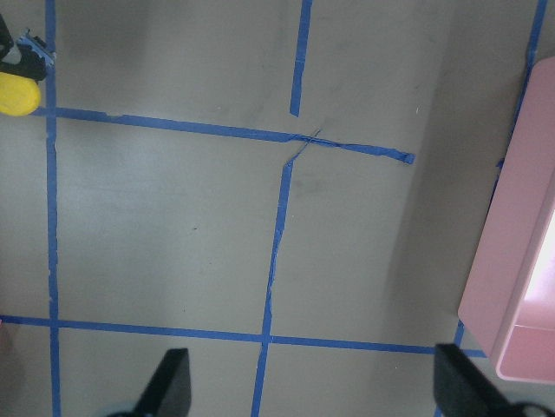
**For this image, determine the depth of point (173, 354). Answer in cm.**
It's roughly 13.9 centimeters from the lens.

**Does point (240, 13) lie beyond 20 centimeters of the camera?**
Yes.

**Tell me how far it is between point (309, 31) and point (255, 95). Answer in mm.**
Approximately 82 millimeters.

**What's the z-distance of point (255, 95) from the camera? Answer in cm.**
The camera is 41.4 centimeters from point (255, 95).

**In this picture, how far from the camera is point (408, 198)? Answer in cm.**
Point (408, 198) sits about 45.1 centimeters away.

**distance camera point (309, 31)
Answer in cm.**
40.1 centimeters from the camera.

